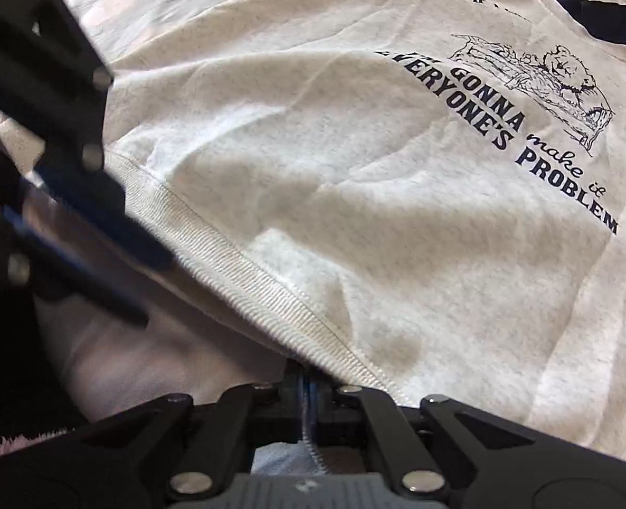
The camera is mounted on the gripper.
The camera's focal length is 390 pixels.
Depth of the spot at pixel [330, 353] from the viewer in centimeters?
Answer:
13.2 cm
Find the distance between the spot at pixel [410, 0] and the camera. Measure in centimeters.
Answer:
32.1 cm
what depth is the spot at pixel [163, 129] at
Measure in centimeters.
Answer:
23.9 cm
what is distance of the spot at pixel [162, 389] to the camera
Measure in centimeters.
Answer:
16.9 cm
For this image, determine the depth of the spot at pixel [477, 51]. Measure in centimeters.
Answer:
29.8 cm
